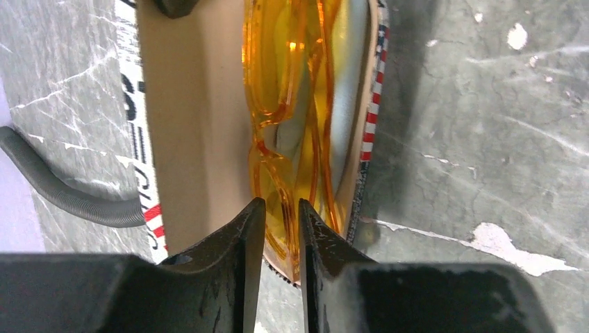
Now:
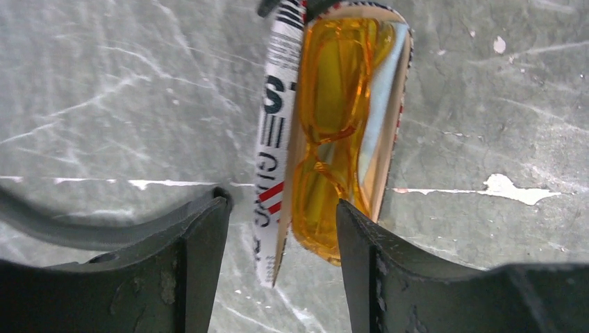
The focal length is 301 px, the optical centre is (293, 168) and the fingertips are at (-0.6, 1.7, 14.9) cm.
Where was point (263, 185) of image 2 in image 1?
[144, 201]
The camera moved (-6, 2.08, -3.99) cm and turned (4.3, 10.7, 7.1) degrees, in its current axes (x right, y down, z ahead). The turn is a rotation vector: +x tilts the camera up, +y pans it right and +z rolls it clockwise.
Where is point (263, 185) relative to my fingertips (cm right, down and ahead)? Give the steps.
Match in image 1: (144, 201)
Lens distortion: small
With the camera's turn undone = (144, 201) rotated by (-4.3, -10.7, -7.1) degrees = (71, 254)
Parallax in x = 71 - 263 = -192 px
Pixels from centre = 71 - 293 = -222 px
Depth = (focal length * move right - pixels from centre * move ahead) / parallax = (301 * (-6) - (-222) * (-3.99)) / (-192) = (-1806 - 885.78) / (-192) = -2691.78 / (-192) = 14.0 cm
Right of the camera = (x - centre x) * depth / focal length = (263 - 293) * 14.0 / 301 = -1.4 cm
Down from the camera = (y - centre y) * depth / focal length = (185 - 168) * 14.0 / 301 = 0.8 cm
From the fingertips = (right, down, depth) - fingertips = (-1.4, 0.8, 14.0) - (-0.6, 1.7, 14.9) = (-0.8, -0.9, -0.9) cm
If I closed now, would that point be between the fingertips? maybe
